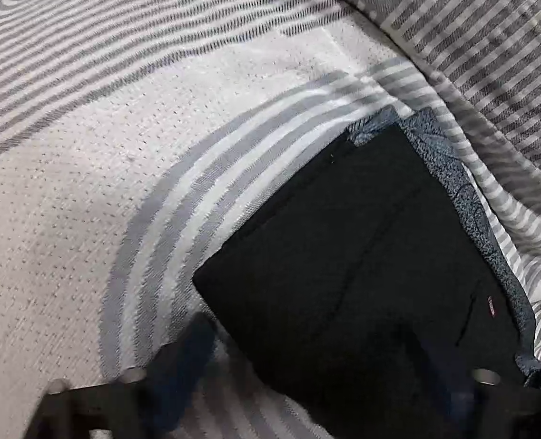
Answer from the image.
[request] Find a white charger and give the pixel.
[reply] Not found.
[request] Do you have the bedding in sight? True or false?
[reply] True.
